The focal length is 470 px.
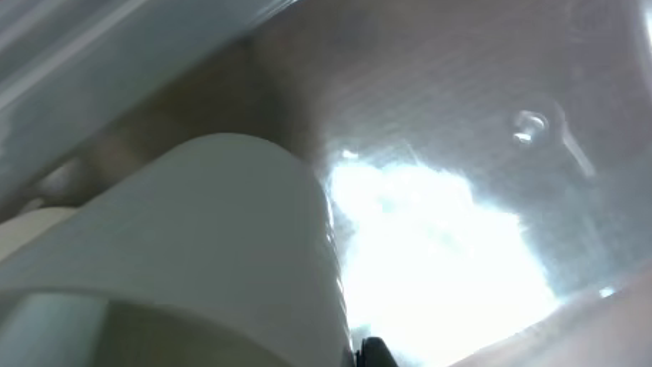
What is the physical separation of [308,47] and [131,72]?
0.059 meters

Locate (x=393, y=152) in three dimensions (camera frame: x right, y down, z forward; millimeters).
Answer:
(24, -11, 164)

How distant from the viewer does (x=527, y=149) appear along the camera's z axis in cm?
16.4

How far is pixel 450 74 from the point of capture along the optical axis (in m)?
0.154

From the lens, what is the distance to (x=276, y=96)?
158 millimetres

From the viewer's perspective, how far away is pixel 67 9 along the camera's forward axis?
0.148 m

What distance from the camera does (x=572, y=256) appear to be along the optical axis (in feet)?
0.589

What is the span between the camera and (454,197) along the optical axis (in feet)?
0.559

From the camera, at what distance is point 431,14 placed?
0.484 ft

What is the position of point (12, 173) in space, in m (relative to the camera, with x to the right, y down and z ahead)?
(-0.113, -0.003, 0.169)

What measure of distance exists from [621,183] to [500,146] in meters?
0.050

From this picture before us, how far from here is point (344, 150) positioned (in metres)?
0.164

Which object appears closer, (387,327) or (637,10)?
(637,10)

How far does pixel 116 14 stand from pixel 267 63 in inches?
1.94

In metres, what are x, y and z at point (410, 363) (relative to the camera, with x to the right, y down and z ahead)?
(0.037, 0.079, 0.199)

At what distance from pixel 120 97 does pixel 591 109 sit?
0.161m

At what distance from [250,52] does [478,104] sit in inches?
3.09

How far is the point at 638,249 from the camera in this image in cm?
17.8

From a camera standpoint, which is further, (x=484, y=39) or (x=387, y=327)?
(x=387, y=327)

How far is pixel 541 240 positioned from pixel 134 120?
0.156 m

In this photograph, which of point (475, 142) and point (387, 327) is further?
point (387, 327)
